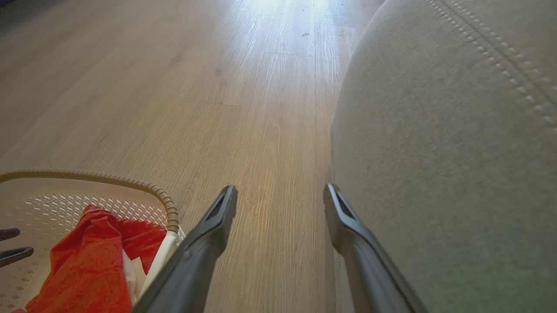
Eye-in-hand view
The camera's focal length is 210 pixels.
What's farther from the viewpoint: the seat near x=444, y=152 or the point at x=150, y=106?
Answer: Looks like the point at x=150, y=106.
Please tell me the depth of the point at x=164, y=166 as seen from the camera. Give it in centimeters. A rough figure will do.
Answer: It's 46 cm away.
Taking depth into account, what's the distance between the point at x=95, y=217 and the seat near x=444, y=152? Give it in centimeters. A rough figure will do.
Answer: Close to 40 cm.
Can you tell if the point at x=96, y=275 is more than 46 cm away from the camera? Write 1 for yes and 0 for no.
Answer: 0
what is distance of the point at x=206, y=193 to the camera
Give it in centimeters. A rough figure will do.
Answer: Its depth is about 42 cm.
